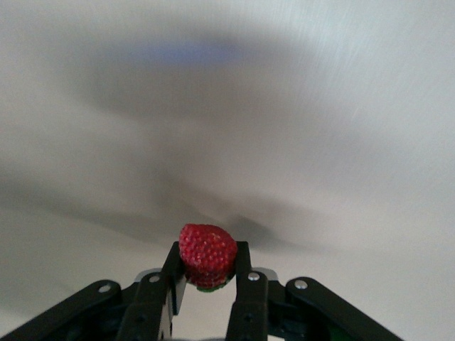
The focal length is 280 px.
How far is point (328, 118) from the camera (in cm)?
12.9
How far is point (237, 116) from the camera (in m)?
0.13
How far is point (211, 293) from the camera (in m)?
0.18
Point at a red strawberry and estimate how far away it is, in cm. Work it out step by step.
Position in the image: (207, 246)
Edges: (208, 224), (208, 290)
Size in pixels = 290 - 224 = 66 px
Real size ≈ 3.1 cm
Distance = focal length * real size / size in pixels = 280 * 3.1 / 66 = 13.2 cm
